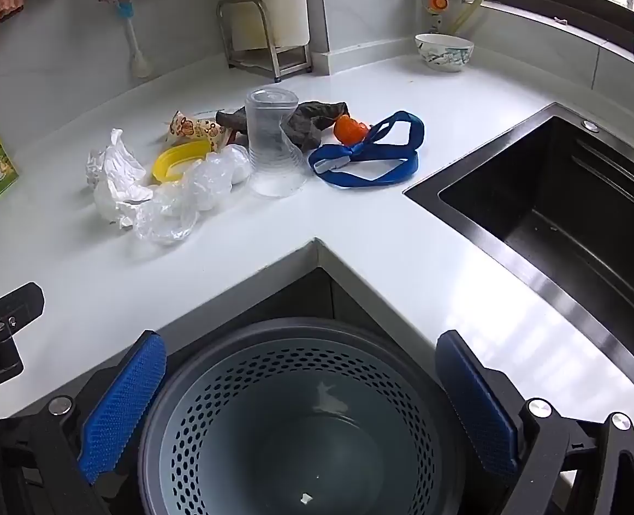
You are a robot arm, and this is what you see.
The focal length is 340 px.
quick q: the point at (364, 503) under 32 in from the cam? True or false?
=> true
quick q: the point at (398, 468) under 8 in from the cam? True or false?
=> false
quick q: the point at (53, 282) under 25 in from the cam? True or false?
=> true
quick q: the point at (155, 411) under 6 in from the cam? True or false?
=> false
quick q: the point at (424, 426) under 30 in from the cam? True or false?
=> true
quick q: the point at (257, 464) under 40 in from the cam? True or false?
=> true
